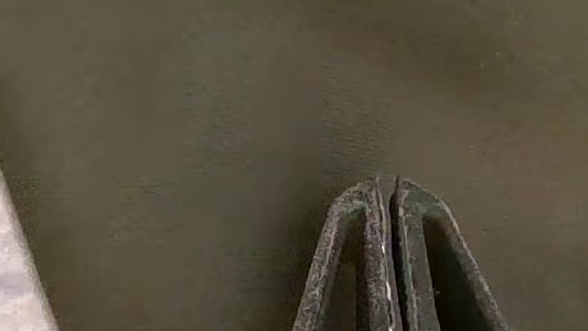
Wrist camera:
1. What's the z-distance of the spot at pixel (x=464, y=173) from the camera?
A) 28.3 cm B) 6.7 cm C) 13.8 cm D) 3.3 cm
C) 13.8 cm
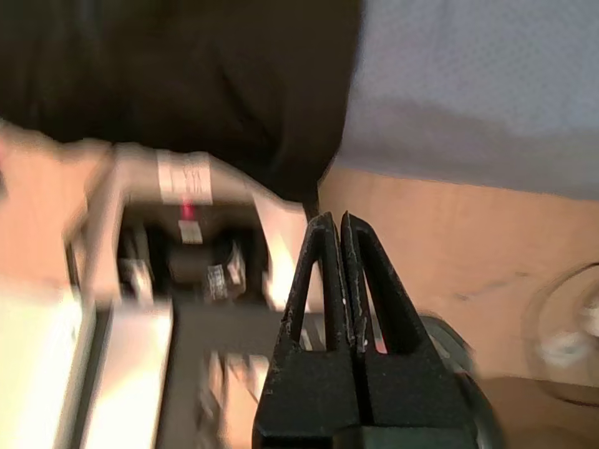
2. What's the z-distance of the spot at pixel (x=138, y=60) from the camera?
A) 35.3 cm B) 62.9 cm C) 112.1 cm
A) 35.3 cm
